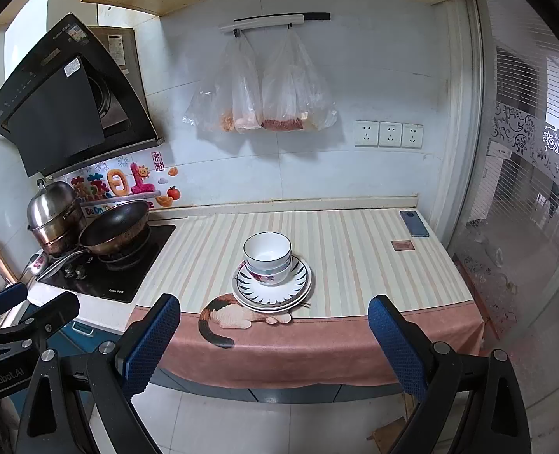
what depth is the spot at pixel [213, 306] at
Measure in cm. Somewhere near 58.3 centimetres.
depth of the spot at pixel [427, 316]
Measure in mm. It's 482 millimetres away.
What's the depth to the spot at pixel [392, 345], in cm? Roughly 8.6 centimetres.
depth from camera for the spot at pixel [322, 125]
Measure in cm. Roughly 67.7 centimetres.
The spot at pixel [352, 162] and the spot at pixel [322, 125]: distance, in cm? It comes to 19.4 centimetres.
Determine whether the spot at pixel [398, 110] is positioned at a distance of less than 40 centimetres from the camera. no
